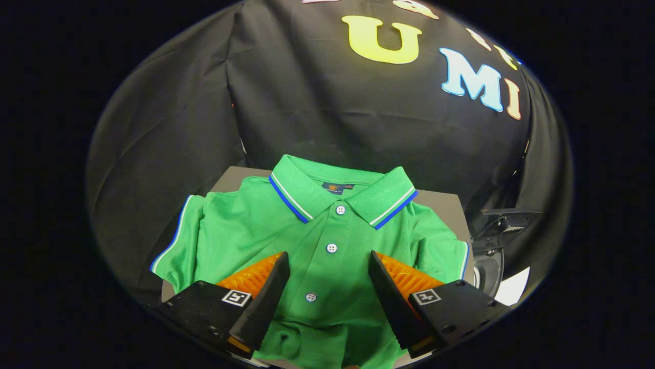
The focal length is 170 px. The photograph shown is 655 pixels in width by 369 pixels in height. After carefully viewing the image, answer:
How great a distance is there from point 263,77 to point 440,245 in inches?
28.87

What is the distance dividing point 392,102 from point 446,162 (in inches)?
17.09

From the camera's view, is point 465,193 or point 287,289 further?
point 465,193

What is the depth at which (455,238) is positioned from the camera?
0.142 m

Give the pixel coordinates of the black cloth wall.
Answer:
[204, 118]

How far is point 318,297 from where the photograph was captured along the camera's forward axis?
107 millimetres

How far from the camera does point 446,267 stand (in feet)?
0.386

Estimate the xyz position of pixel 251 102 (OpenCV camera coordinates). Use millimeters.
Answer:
(-314, -398, 509)

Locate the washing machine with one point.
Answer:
(488, 267)

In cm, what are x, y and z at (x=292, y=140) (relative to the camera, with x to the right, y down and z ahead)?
(-17.6, -26.2, 69.7)

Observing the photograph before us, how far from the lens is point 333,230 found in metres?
0.152

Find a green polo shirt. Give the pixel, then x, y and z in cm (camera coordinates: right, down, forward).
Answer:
(327, 241), at (-0.4, 5.0, 14.4)

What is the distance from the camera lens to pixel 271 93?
507 millimetres

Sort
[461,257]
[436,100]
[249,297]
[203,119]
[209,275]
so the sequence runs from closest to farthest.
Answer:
1. [249,297]
2. [209,275]
3. [461,257]
4. [203,119]
5. [436,100]

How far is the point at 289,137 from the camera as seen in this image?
26.76 inches

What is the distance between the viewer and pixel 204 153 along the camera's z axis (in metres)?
0.494

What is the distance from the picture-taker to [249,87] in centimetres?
45.9

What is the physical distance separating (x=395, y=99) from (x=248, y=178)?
24.82 inches

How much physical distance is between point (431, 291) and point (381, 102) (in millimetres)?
691

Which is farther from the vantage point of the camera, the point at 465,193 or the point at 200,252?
the point at 465,193

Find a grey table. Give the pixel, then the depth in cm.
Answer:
(440, 201), 20.5 cm
